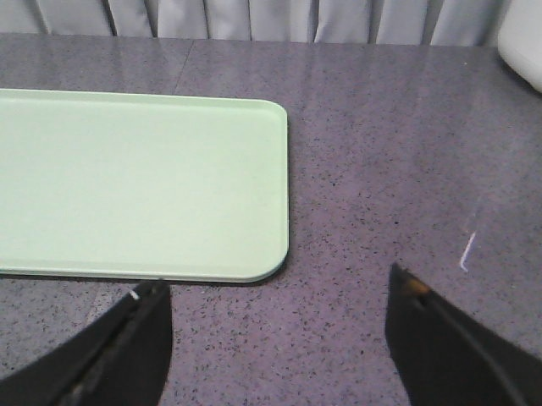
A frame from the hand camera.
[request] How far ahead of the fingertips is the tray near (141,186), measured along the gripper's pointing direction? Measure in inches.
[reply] 10.3 inches ahead.
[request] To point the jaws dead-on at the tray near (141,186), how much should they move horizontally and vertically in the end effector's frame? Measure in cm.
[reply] The in-plane displacement from the gripper axis to the tray near (141,186) amounts to 12.1 centimeters to the left and 5.8 centimeters down.
